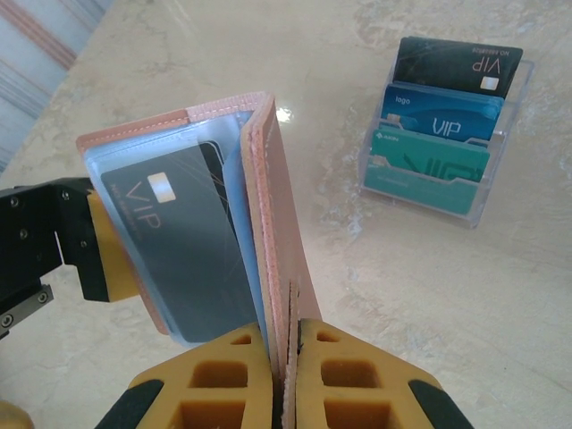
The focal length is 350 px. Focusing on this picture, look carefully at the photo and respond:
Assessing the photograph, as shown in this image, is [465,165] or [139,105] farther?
[139,105]

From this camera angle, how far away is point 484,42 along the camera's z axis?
350mm

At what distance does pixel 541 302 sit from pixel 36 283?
328 millimetres

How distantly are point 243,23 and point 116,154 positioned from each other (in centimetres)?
42.6

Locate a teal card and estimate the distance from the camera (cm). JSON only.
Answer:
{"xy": [429, 168], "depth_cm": 28.8}

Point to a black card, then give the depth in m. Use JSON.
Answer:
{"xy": [459, 64], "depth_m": 0.276}

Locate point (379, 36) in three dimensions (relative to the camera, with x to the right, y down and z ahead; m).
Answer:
(0.108, -0.199, 0.395)

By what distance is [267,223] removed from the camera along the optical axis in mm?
70

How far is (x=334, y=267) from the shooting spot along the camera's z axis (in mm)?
319

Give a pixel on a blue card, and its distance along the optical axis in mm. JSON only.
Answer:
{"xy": [438, 112], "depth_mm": 283}

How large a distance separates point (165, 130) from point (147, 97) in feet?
1.360

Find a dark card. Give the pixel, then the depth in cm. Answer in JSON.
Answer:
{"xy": [179, 241], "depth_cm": 13.4}

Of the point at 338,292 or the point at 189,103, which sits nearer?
the point at 338,292

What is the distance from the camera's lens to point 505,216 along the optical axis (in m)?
0.287

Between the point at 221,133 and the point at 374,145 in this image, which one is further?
the point at 374,145

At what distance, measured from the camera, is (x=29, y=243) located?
6.32 inches

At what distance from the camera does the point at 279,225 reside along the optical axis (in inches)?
3.14

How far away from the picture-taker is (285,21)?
17.86 inches

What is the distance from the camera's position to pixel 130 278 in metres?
0.178

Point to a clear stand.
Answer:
(509, 100)

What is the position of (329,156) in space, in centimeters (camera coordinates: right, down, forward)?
(4.7, -5.7, 36.1)

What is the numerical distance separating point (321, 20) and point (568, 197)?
32.8 centimetres
